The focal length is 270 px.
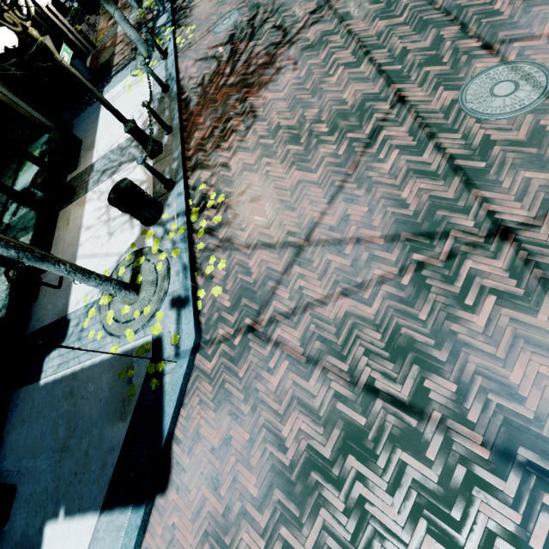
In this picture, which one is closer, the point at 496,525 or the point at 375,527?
the point at 496,525

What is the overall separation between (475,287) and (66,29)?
18.4 m

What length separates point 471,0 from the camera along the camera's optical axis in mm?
4594

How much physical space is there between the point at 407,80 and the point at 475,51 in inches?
37.5

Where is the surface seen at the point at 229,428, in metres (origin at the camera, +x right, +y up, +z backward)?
(-0.61, -2.08, -3.71)

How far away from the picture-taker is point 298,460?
322 centimetres

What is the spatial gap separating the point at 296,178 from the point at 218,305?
2.58 metres

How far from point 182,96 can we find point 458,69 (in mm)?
6789

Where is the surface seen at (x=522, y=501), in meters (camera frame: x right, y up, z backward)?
(2.14, -1.96, -2.37)

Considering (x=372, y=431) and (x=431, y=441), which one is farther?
(x=372, y=431)

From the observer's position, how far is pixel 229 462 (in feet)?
11.6

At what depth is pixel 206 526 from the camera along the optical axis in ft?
11.1

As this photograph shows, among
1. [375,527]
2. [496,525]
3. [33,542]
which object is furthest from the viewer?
[33,542]

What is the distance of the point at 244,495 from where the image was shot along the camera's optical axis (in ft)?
10.9

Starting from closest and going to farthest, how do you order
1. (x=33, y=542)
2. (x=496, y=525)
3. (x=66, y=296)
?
(x=496, y=525)
(x=33, y=542)
(x=66, y=296)

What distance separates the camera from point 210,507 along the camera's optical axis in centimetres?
345

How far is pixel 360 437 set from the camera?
9.97 ft

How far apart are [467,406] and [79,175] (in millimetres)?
10808

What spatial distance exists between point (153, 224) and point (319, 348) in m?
4.36

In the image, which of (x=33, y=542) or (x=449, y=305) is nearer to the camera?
(x=449, y=305)

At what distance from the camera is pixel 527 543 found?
2275mm

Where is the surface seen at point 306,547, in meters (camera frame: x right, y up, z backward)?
(0.34, -2.87, -2.89)

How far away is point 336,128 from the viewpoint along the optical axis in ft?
15.9
